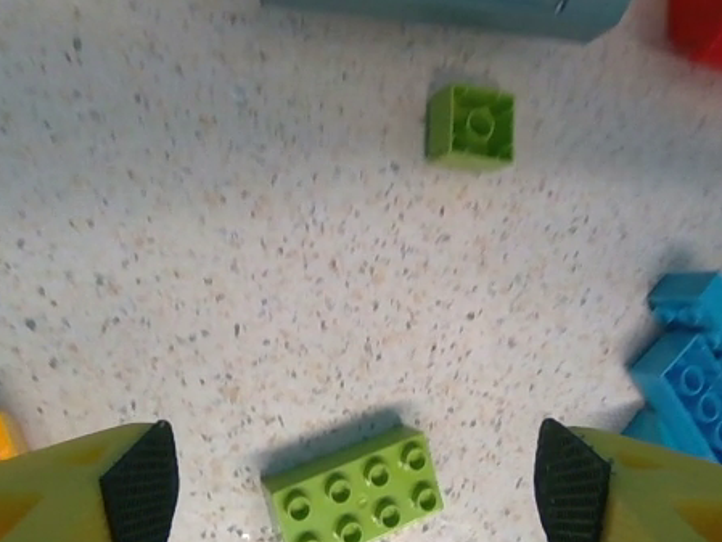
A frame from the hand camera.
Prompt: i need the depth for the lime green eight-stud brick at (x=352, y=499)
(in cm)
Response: Its depth is about 23.8 cm.

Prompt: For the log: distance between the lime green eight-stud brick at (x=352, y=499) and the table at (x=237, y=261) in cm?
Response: approx 10.0 cm

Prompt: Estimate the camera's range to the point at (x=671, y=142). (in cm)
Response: 33.3 cm.

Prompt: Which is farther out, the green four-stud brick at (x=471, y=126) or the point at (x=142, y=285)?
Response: The green four-stud brick at (x=471, y=126).

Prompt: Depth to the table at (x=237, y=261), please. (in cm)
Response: Maybe 24.6 cm.

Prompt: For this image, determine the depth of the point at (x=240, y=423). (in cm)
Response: About 24.4 cm.

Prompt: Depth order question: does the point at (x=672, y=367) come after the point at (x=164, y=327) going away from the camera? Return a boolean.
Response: true

